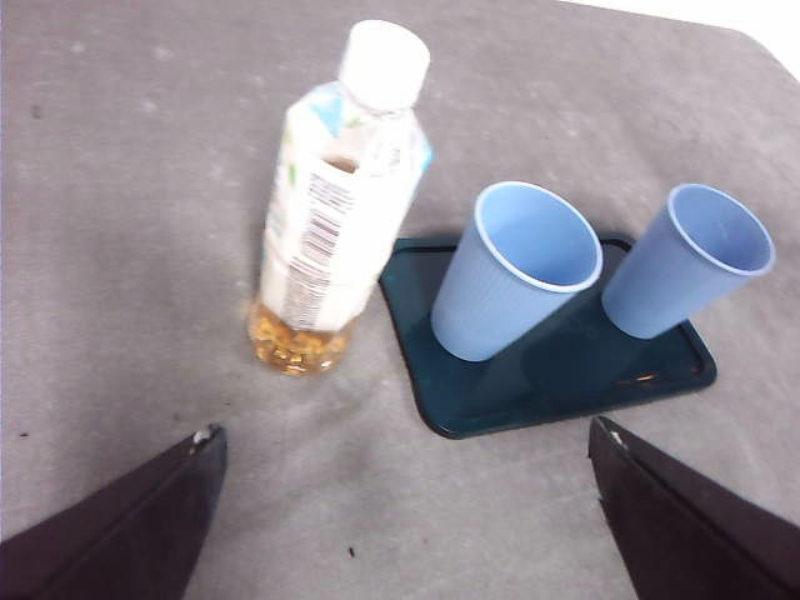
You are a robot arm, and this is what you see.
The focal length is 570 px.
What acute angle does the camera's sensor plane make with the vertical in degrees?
about 52 deg
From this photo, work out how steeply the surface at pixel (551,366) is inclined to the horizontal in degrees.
about 1 deg
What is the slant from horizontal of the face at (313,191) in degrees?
about 86 deg
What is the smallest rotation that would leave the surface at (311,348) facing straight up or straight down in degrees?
about 87 deg
